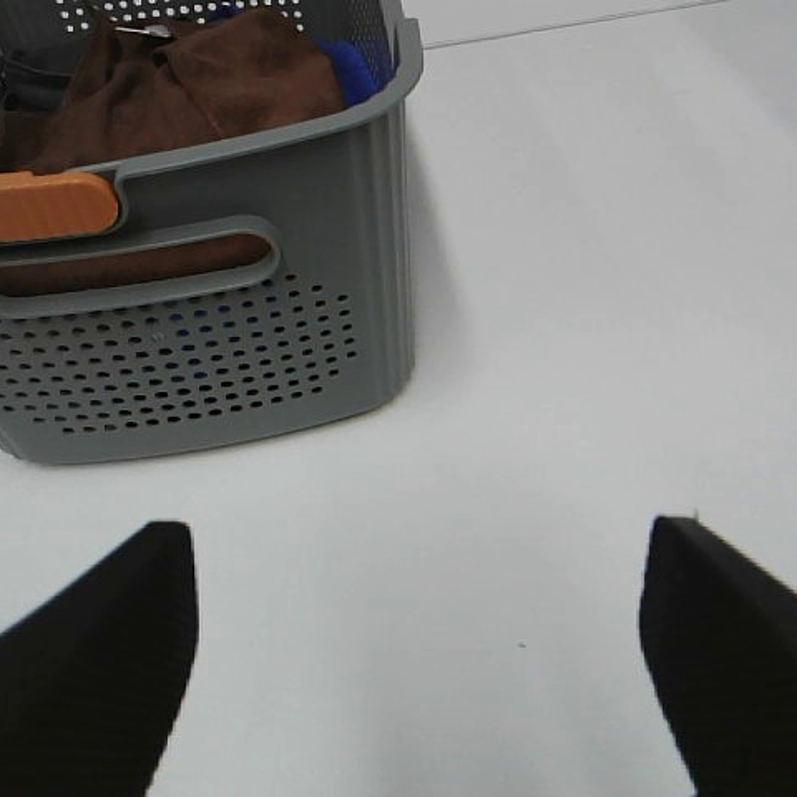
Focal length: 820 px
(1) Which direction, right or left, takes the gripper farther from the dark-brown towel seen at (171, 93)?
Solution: Right.
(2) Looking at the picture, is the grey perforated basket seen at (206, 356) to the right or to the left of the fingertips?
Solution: Left.
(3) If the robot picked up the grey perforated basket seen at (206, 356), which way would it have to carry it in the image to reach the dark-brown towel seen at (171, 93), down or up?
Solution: Up.
